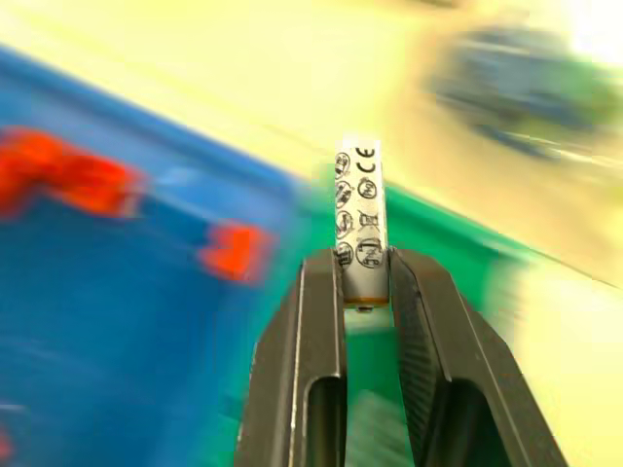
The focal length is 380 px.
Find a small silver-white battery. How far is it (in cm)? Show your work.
Location: (359, 219)
Endpoints: (334, 220), (385, 219)
Span in pixels = √((385 − 334)² + (220 − 219)²) = 51 px
Physical span ≈ 1.3 cm
Depth = focal length × physical span / span in pixels = 380 × 1.3 / 51 = 9.7 cm
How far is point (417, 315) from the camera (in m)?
0.067
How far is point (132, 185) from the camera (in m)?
0.217
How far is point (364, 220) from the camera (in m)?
0.100
